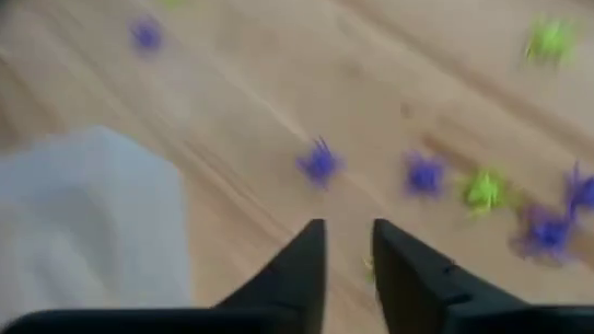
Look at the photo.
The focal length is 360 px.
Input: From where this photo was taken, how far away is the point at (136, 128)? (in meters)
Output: Maybe 0.286 m.
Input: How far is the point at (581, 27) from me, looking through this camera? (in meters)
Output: Looks like 0.187 m.
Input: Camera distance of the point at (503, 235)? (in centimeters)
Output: Estimated at 18.4 cm.
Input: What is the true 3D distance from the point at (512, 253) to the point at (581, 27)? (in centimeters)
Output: Around 13.1 cm, point to point.
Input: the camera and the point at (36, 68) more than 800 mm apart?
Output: no
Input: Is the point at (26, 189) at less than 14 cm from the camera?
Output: no
